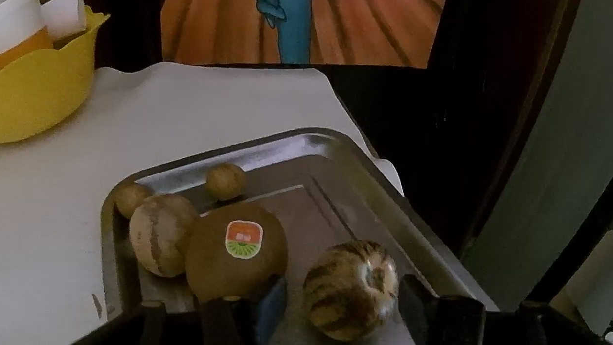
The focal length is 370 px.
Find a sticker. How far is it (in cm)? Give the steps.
Pixel: (244, 235)
Endpoints: (225, 237), (261, 242)
Apparent size = √((261 - 225)² + (242 - 237)²) = 36 px
Physical size ≈ 1.8 cm
Depth = focal length × physical size / apparent size = 370 × 1.8 / 36 = 18.5 cm
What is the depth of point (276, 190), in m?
0.269
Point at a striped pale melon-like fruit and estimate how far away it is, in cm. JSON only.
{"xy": [351, 288], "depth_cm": 16.4}
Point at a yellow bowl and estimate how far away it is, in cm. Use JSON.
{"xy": [54, 85], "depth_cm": 25.6}
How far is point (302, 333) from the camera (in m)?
0.189
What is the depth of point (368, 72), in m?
0.787
